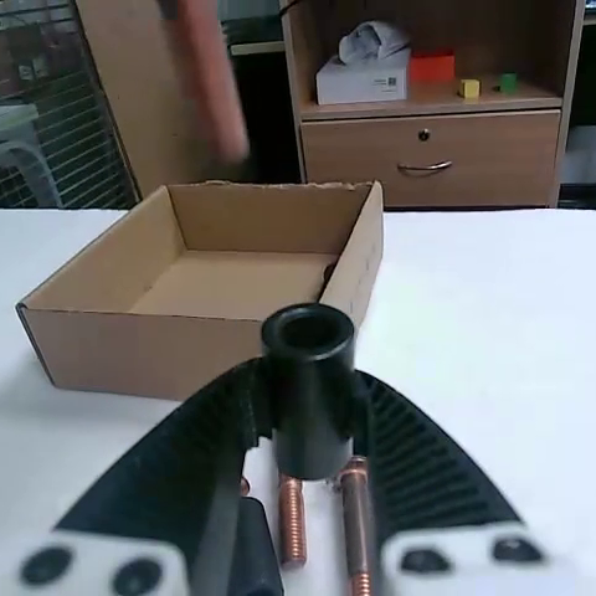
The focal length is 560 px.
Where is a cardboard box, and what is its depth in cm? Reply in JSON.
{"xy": [160, 304], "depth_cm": 35.3}
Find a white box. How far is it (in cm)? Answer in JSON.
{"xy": [370, 80], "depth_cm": 112.4}
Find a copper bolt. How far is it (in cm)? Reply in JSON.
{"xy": [289, 514], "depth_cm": 20.6}
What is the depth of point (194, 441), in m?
0.10
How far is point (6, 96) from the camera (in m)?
1.13
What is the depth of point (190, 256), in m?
0.41
